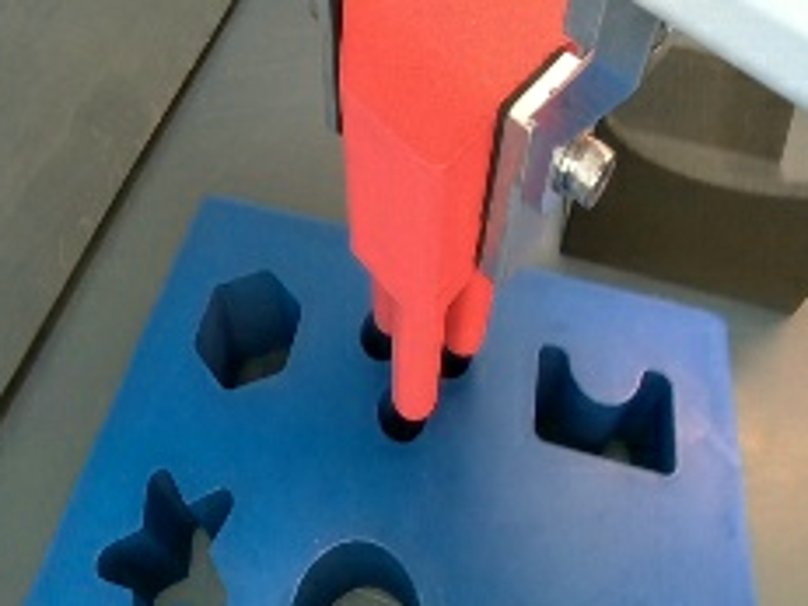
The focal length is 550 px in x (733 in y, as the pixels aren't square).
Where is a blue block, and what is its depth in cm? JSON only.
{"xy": [564, 558], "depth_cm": 17.9}
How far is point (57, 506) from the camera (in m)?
0.24
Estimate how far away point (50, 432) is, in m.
0.26
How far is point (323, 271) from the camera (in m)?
0.23
